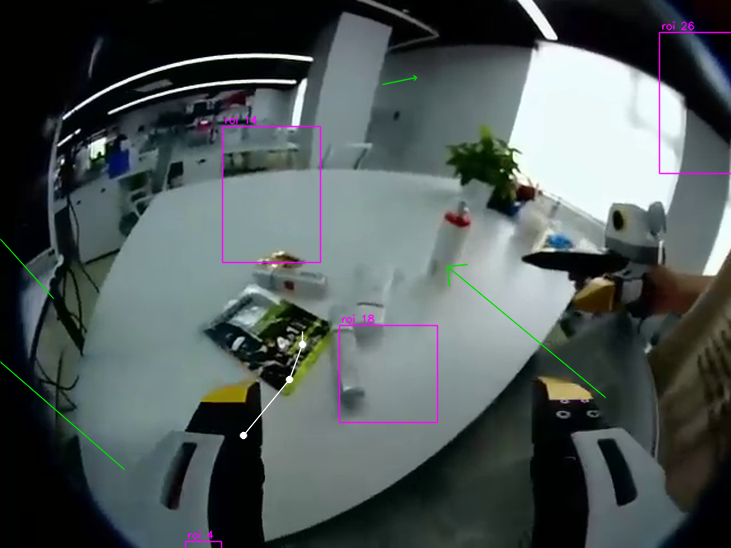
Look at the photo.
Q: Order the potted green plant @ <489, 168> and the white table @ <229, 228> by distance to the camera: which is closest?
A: The white table, it seems.
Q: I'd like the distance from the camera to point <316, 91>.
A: The depth is 200.5 centimeters.
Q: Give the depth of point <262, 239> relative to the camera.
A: It's about 46.1 centimeters away.
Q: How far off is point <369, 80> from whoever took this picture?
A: Roughly 214.9 centimeters.
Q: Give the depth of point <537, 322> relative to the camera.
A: I'd say 40.6 centimeters.
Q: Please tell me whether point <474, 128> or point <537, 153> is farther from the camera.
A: point <474, 128>
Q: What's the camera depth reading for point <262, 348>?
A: Approximately 25.4 centimeters.
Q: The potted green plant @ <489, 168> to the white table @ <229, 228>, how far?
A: roughly 100.9 centimeters
